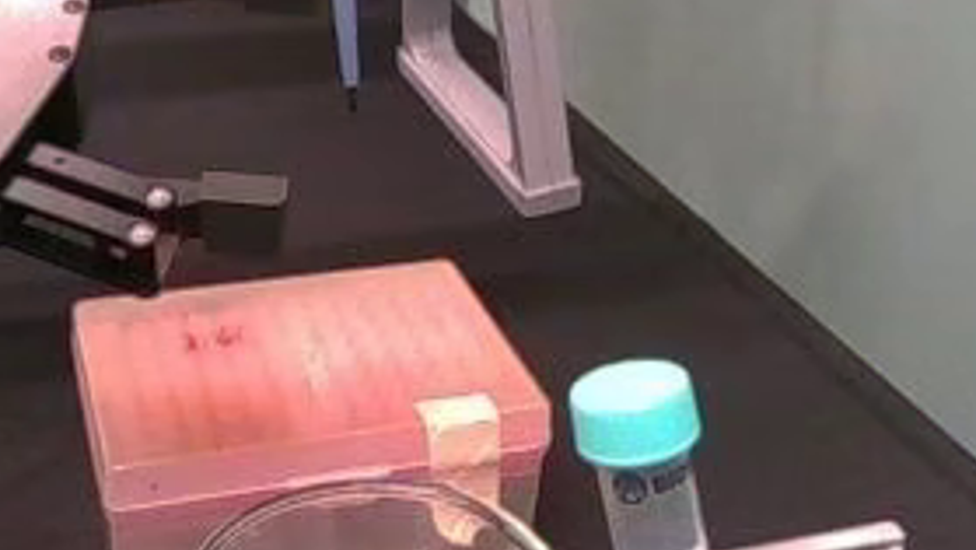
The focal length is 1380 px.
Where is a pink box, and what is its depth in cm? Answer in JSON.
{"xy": [236, 397], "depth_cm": 35.7}
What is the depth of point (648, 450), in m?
0.24
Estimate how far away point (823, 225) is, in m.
1.10
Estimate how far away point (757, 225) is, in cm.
119.0
